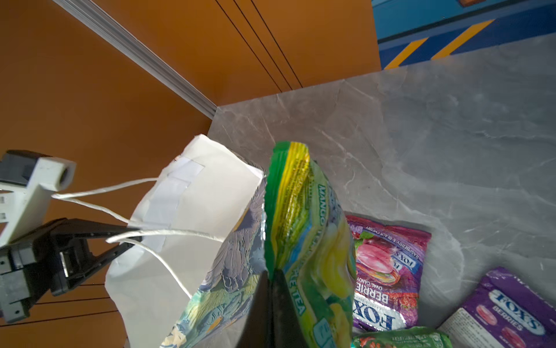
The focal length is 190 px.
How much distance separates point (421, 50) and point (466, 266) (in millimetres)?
363

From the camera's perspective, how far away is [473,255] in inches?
10.57

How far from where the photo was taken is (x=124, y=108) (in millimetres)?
583

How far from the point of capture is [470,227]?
11.00 inches

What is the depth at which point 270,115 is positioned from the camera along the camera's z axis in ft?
1.996

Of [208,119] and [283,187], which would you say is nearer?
[283,187]

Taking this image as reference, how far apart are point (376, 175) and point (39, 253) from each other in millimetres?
470

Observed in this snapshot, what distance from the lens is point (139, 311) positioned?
0.222 metres

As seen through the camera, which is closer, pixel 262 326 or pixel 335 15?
pixel 262 326

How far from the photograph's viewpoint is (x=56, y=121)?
0.476 meters

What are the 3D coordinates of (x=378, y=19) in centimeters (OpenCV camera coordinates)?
(19.6, -25.5, 35.7)

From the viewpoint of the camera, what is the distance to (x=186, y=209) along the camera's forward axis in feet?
0.947

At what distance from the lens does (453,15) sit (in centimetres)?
32.3

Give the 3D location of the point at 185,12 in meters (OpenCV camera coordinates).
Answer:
(-0.198, -0.337, 0.452)

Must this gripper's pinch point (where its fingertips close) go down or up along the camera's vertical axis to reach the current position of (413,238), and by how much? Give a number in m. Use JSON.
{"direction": "down", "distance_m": 0.047}

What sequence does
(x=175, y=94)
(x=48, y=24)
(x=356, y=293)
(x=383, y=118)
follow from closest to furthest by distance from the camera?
(x=356, y=293)
(x=383, y=118)
(x=48, y=24)
(x=175, y=94)

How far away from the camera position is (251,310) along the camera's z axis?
0.068 metres

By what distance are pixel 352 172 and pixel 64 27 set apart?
75.8cm

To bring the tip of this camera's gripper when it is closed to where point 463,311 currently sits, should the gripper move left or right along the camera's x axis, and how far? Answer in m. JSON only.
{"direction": "right", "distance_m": 0.241}

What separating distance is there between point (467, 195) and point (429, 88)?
20.1 centimetres

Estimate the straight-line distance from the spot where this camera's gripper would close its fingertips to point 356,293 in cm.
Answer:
28.2

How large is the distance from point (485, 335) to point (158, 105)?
0.848 m

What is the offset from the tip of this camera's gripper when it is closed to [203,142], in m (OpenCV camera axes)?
(-0.084, -0.081, 0.150)

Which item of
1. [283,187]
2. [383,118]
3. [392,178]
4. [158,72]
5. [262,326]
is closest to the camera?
[262,326]

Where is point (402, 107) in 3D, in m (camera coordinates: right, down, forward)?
(0.266, -0.116, 0.393)

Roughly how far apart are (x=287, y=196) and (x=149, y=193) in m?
0.235

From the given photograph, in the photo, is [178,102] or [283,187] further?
[178,102]
